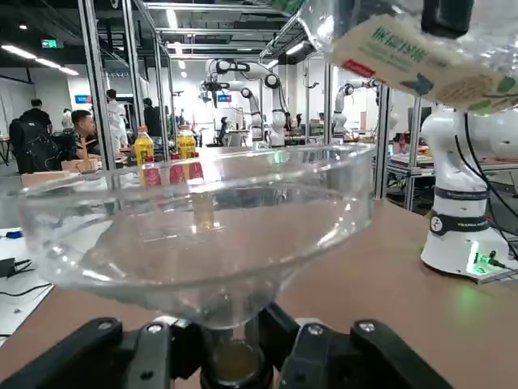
Input: Which way is the funnel from the fingertips, left or right, and how far?
Output: 0.3 inches left
Input: For the tool to point directly at the funnel, does it move up or down in the camera picture?
Output: up
